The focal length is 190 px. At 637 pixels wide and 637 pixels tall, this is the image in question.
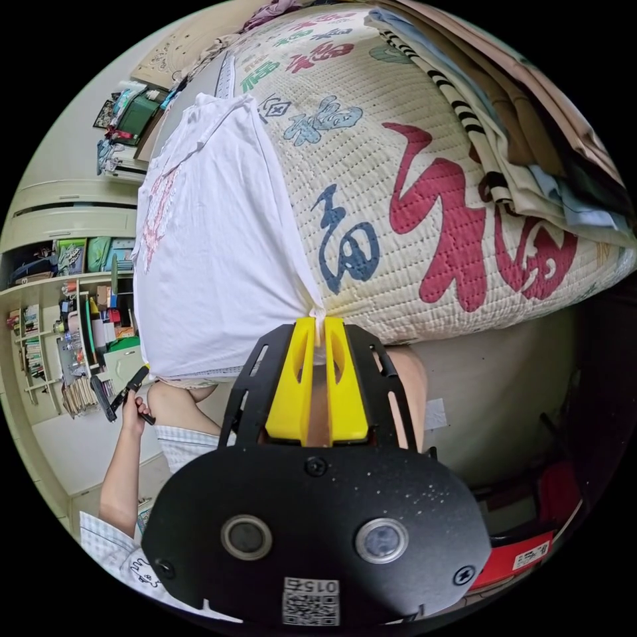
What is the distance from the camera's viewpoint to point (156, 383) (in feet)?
1.75

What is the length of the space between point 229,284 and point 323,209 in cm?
15.3

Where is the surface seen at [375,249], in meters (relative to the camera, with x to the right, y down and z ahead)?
(0.048, -0.068, 0.155)

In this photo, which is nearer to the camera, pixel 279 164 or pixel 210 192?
pixel 279 164

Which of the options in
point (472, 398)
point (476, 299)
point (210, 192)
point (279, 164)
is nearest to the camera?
point (476, 299)

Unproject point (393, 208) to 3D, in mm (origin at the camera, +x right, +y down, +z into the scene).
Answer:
(64, -103, 140)

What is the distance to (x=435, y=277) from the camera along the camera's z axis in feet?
0.48

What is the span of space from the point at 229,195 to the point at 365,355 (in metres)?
0.29

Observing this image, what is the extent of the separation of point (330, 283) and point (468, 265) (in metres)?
0.13

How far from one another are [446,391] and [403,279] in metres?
0.77

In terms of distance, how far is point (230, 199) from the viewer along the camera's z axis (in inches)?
8.56

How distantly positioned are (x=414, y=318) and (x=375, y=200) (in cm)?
12.2

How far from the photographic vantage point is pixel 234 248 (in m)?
0.22

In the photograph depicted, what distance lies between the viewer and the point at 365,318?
0.625ft

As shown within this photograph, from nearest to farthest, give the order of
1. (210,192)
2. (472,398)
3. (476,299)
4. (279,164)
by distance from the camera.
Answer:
(476,299) < (279,164) < (210,192) < (472,398)

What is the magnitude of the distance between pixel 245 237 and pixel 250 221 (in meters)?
0.02

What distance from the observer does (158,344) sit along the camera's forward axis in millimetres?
344

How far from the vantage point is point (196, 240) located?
0.25 metres

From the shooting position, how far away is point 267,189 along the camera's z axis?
184 mm

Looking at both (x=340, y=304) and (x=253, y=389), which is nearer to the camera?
(x=253, y=389)

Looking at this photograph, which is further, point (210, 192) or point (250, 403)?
point (210, 192)

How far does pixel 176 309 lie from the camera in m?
0.28

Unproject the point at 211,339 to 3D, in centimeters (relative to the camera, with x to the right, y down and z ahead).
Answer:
(-17.0, 2.1, 26.1)
